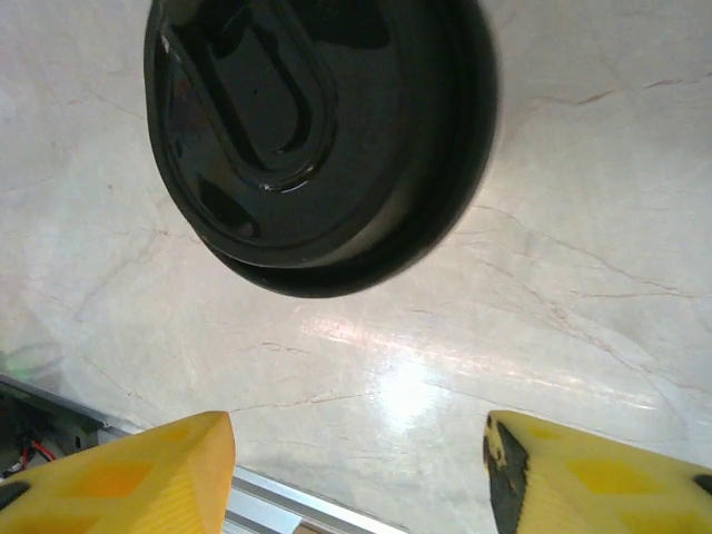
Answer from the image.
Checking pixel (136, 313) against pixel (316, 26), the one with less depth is pixel (316, 26).
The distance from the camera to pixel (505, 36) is 18.5cm.
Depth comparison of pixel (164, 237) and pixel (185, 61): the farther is pixel (164, 237).
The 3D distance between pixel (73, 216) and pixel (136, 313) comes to 8.5cm.
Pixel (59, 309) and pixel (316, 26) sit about 34.5cm from each other.
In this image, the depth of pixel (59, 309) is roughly 33.8cm.
